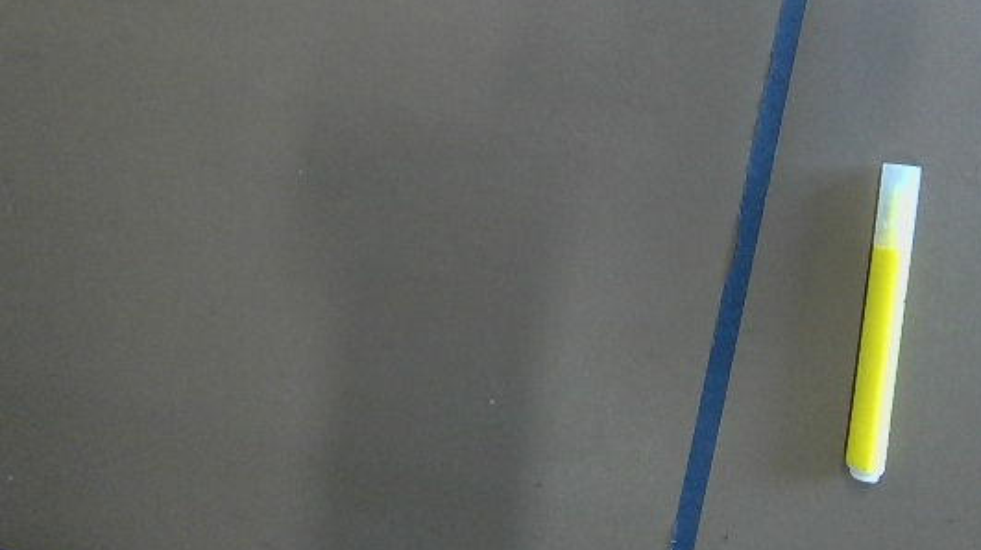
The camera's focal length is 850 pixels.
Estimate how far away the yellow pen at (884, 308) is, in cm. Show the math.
Actual size ~ 13.2 cm
Edge pixels: (863, 480), (902, 165)
Size in pixels = sqrt((902 - 863)**2 + (480 - 165)**2) = 317 px
Depth = focal length * actual size / size in pixels = 850 * 13.2 / 317 = 35.4 cm
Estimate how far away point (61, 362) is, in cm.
38.1
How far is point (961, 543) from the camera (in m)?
0.36
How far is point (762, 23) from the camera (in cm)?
36.7
